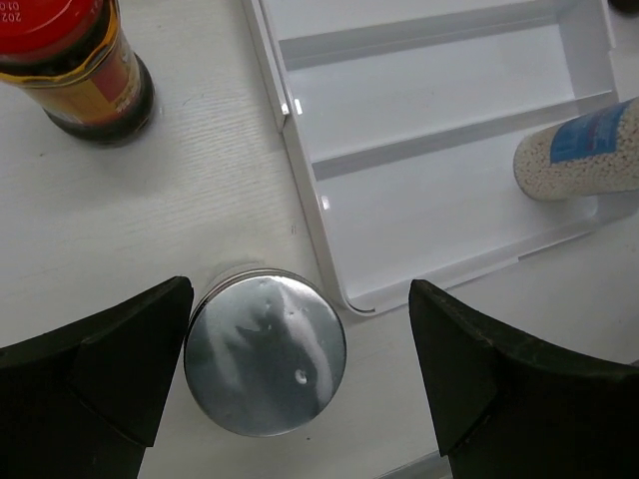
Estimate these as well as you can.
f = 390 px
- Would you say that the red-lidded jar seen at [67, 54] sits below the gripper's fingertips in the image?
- No.
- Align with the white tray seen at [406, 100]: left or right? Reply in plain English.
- To center on the white tray seen at [406, 100], the arm must translate right.
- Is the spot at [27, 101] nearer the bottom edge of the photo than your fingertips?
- No.
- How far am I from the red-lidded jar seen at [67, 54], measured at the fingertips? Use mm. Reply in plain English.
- Measured from the fingertips, the red-lidded jar seen at [67, 54] is 125 mm away.
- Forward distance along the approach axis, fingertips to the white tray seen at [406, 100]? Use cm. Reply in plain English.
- Along where the gripper points, the separation between its tips and the white tray seen at [406, 100] is 19.6 cm.
